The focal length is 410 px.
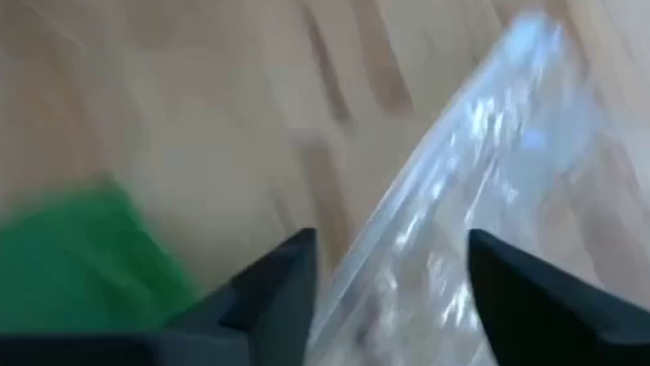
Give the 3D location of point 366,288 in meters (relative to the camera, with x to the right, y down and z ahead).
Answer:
(0.014, 0.034, 0.133)

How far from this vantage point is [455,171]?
0.462ft

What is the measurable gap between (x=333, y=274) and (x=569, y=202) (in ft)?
0.287

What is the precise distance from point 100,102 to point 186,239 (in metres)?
0.053

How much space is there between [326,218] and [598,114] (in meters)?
0.109

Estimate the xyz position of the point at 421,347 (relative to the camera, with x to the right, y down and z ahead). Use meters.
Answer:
(0.031, 0.053, 0.131)

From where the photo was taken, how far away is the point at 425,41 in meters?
0.148

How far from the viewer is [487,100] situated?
14.6cm

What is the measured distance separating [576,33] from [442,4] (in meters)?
0.054

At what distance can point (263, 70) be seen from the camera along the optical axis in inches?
5.63

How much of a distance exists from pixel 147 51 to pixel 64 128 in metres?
0.036

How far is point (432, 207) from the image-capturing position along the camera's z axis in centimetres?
13.8

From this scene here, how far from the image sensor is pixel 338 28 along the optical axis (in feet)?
0.482

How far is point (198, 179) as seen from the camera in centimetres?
13.6

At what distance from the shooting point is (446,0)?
0.496ft

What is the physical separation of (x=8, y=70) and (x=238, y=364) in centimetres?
13.5

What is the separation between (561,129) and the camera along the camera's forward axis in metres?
0.145

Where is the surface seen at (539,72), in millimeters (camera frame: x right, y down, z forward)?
(81, -42, 148)
